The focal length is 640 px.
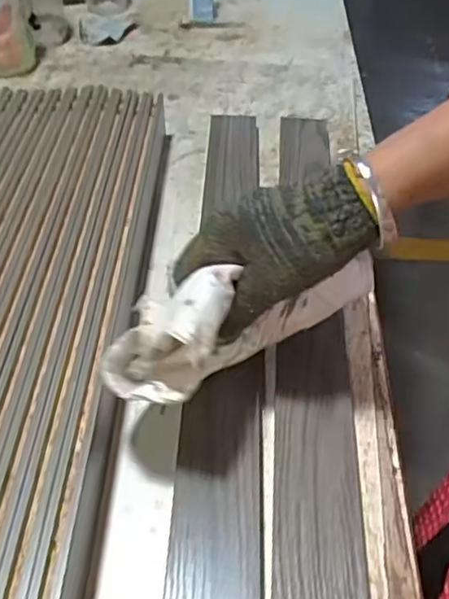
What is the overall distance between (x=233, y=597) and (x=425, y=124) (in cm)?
28.3

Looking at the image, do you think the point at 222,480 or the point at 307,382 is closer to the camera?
the point at 222,480

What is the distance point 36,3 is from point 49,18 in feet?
0.095

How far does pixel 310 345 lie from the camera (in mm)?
445

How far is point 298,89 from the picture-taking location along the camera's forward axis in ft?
2.520

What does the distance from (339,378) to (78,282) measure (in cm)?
19.6

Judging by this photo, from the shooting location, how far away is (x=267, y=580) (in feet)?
1.122

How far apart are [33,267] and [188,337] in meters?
0.190

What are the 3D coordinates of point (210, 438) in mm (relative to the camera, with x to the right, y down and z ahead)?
(-9, 87, 404)

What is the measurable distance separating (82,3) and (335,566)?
97.4 centimetres

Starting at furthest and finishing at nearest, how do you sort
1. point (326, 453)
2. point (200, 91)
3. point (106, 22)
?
point (106, 22)
point (200, 91)
point (326, 453)

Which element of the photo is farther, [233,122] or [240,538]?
[233,122]

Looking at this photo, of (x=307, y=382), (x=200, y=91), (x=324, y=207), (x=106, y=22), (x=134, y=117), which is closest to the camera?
(x=324, y=207)

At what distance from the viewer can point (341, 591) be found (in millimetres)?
335

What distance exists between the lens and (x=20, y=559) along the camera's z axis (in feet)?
1.038

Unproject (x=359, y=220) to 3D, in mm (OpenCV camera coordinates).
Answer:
(77, -45, 357)

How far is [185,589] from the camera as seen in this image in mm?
336

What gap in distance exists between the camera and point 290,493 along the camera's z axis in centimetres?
37.0

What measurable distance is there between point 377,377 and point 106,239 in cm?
23.2

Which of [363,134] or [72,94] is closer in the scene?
[72,94]

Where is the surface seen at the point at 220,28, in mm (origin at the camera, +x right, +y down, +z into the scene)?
(-5, -411, 967)

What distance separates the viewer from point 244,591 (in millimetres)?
336

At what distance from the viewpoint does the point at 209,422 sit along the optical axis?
0.411m
